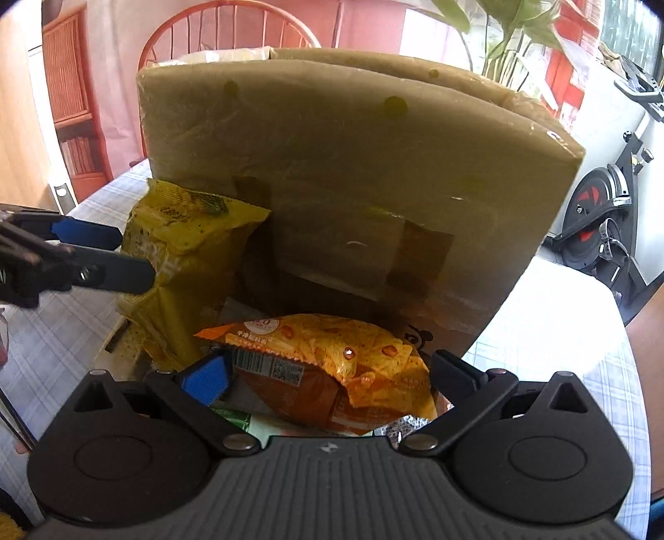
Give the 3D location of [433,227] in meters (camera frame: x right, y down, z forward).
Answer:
(0.054, -0.025, 0.153)

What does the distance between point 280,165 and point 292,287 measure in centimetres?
9.7

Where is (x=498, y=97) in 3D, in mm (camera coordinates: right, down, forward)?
(167, -176, 236)

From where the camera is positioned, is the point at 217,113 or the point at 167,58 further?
the point at 167,58

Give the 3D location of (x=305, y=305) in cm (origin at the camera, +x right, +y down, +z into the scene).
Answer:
(-1.9, 2.3, 24.0)

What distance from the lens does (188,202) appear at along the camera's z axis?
0.196 metres

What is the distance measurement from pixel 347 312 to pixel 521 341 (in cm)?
20.9

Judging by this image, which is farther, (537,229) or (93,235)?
(93,235)

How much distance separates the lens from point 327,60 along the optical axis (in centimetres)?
28.4

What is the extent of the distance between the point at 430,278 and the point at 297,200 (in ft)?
0.295

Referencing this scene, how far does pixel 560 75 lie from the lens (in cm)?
36.3

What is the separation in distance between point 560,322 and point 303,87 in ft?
1.249

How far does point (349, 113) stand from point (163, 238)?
132mm

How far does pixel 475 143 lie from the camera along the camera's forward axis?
115 millimetres

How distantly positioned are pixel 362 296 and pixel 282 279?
2.48 inches

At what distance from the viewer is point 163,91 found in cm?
15.8

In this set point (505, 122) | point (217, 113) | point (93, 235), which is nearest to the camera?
point (505, 122)

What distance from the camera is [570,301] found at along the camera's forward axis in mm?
336

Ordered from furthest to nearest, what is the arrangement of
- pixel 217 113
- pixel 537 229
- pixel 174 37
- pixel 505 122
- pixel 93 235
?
pixel 174 37, pixel 93 235, pixel 217 113, pixel 537 229, pixel 505 122

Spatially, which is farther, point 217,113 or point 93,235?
point 93,235

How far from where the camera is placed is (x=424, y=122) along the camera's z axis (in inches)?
4.66

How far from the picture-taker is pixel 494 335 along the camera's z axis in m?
0.291

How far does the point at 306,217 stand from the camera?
0.598 feet
